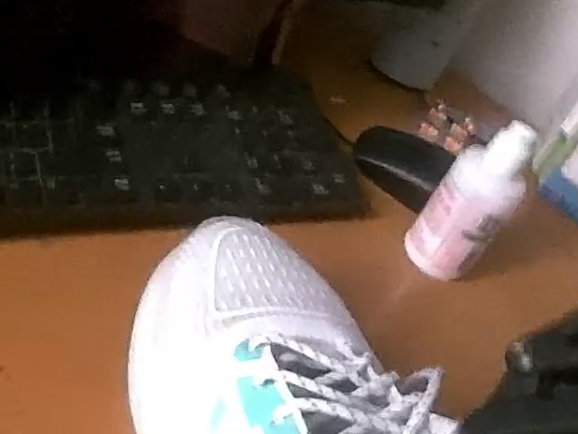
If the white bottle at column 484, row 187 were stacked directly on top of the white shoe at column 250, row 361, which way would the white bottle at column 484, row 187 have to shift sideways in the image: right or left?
left
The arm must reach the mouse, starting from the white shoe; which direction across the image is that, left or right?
right
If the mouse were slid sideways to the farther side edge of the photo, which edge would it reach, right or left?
left
